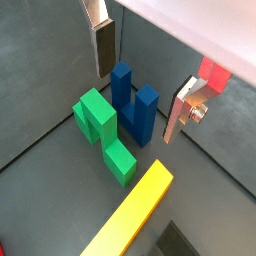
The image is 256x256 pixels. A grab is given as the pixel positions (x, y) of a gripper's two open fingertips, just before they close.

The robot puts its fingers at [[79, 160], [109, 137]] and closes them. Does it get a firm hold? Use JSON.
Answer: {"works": false, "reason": "finger_hits_object"}

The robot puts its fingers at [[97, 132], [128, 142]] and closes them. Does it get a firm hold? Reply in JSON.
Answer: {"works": false, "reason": "finger_hits_object"}

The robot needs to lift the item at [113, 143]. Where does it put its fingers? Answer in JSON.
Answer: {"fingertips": [[82, 137], [118, 110]]}

